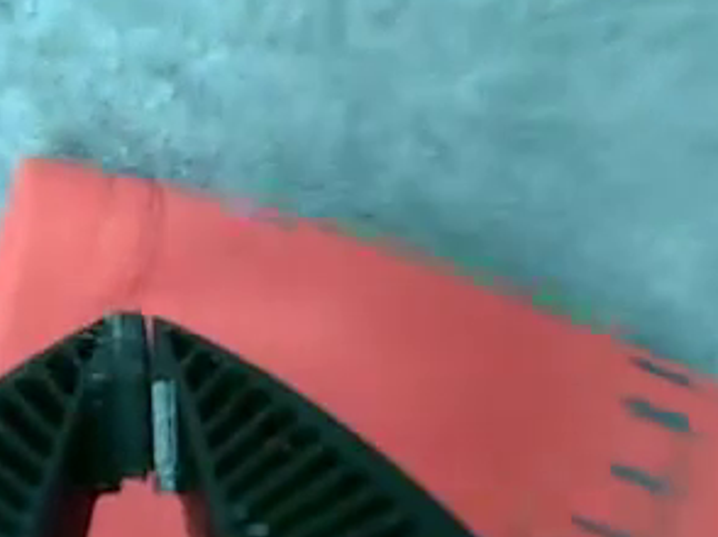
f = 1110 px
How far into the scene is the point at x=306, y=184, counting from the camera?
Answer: 16.6 centimetres
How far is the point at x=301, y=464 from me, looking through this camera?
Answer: 10.2 centimetres
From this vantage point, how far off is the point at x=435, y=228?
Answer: 17.1 centimetres
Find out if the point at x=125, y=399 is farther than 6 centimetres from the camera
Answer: yes
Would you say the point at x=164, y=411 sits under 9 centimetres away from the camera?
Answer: no
